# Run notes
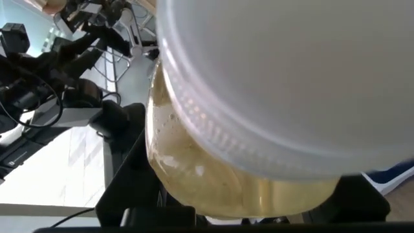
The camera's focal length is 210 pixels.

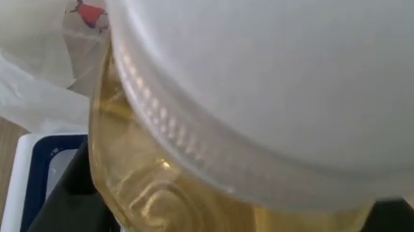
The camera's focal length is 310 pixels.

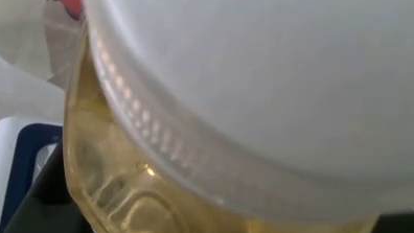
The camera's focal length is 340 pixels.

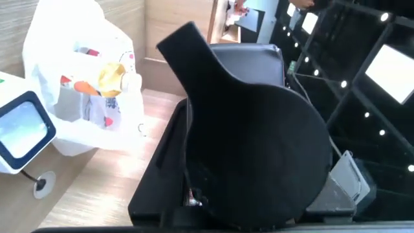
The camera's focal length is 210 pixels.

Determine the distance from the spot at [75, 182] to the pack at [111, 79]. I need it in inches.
My estimate is 12.5 inches.

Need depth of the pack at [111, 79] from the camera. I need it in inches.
Around 14.2 inches.

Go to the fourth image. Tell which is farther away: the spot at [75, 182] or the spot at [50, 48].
I think the spot at [75, 182].

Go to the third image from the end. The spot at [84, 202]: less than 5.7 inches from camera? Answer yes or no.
yes

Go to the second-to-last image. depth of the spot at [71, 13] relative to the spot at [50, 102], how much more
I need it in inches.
The gap is 3.7 inches.

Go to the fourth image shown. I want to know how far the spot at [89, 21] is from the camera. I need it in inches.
It's about 15.2 inches away.

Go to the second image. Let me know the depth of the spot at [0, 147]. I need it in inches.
I'd estimate 9.8 inches.

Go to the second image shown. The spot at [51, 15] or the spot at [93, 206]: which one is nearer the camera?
The nearer one is the spot at [93, 206].

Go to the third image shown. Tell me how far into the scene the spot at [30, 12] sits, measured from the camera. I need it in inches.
Approximately 11.4 inches.

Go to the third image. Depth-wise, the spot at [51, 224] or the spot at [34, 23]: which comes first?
The spot at [51, 224] is nearer.

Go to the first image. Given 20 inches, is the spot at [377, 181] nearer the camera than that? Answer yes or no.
yes

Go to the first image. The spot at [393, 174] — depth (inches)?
About 10.6 inches from the camera.

